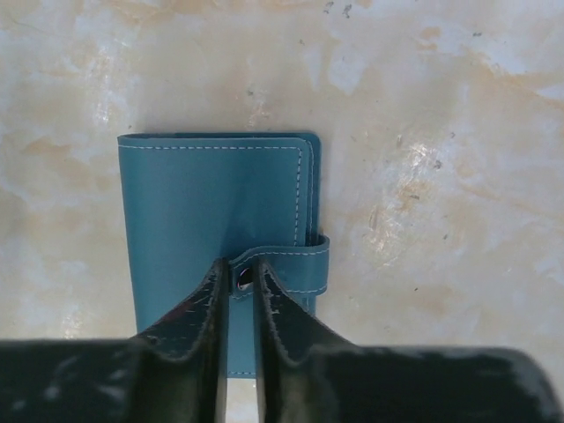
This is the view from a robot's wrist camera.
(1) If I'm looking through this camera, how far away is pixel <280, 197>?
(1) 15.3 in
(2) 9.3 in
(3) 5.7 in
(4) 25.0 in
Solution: 3
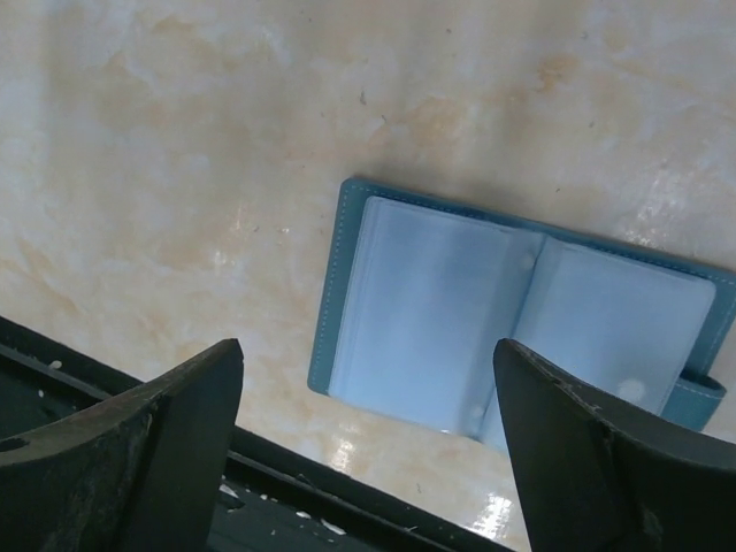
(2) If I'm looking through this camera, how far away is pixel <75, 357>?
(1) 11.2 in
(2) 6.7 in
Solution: 1
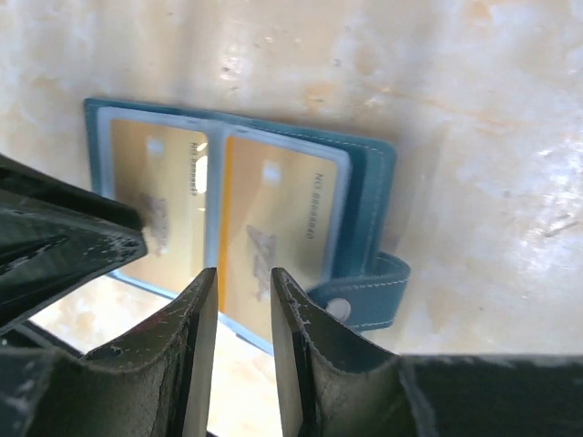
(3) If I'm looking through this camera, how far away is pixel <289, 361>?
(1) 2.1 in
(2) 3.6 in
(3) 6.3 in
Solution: 2
